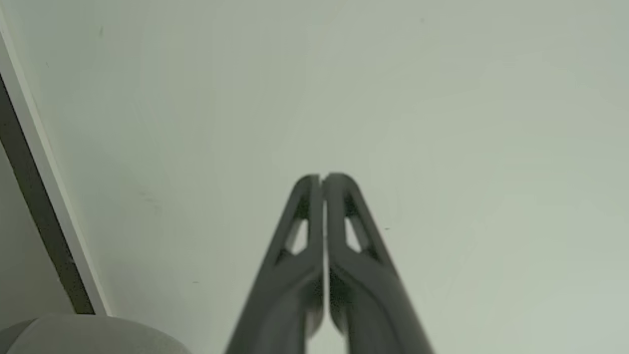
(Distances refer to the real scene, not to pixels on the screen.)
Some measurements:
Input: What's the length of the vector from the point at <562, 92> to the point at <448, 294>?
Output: 425 millimetres.
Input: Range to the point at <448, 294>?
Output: 904 millimetres.
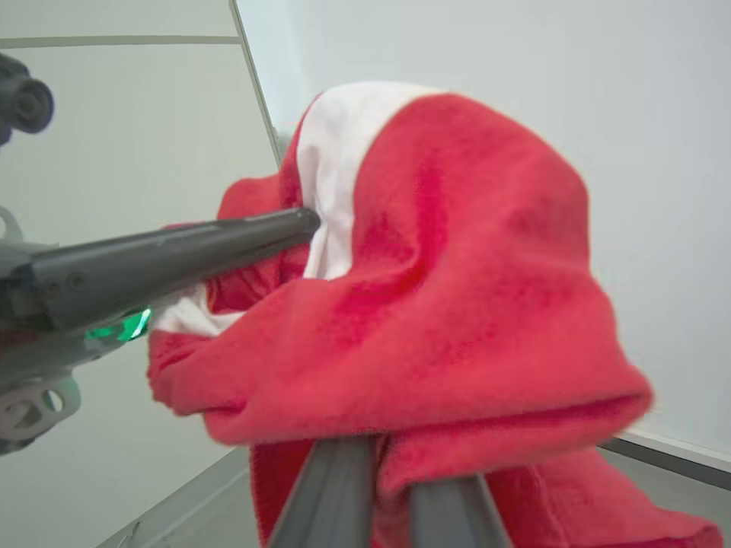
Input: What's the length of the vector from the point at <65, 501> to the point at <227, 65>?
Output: 758 millimetres.
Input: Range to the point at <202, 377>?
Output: 89 millimetres.
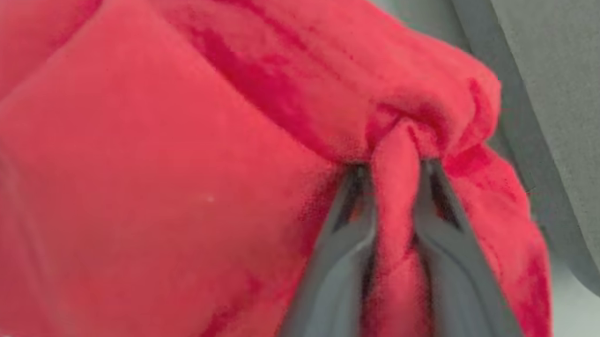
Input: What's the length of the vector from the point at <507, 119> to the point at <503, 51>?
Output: 72 millimetres.
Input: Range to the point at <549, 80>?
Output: 331 millimetres.
